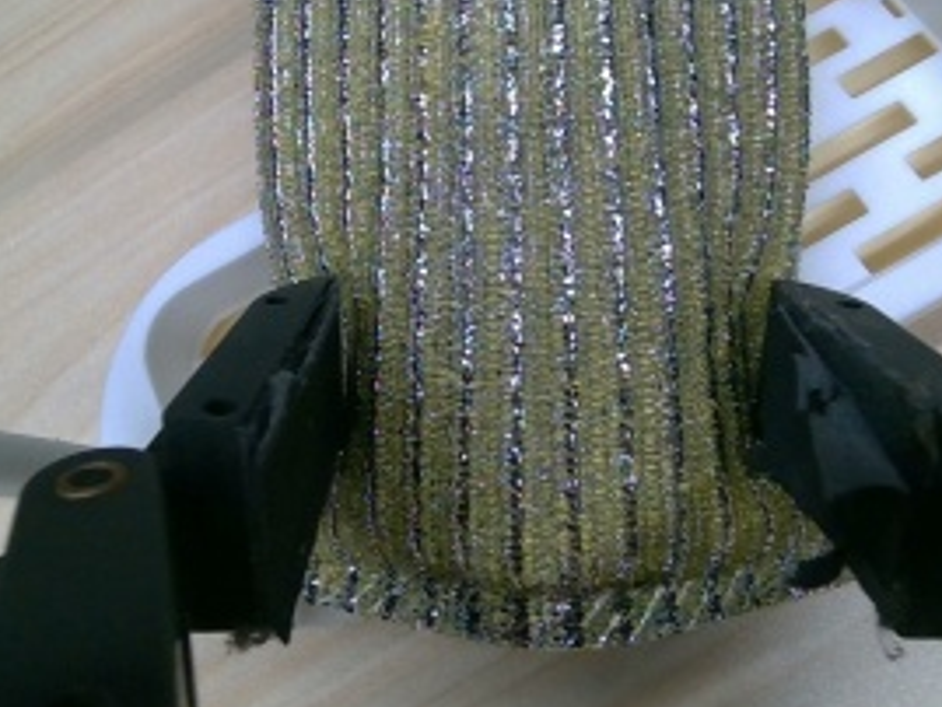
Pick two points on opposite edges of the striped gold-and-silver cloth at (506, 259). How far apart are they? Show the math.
Physical size ≈ 7.0 cm
Endpoints: (278, 267), (792, 249)
Size in the image = sqrt((792 - 278)^2 + (267 - 249)^2) = 514 px
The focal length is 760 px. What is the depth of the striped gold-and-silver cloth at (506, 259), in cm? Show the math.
Depth = focal length * physical size / size in the image = 760 * 7.0 / 514 = 10.4 cm
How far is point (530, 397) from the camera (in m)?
0.093
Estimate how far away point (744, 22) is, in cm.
9.9
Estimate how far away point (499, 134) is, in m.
0.097
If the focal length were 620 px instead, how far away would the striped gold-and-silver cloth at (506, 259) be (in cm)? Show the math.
Depth = focal length * physical size / size in the image = 620 * 7.0 / 514 = 8.4 cm
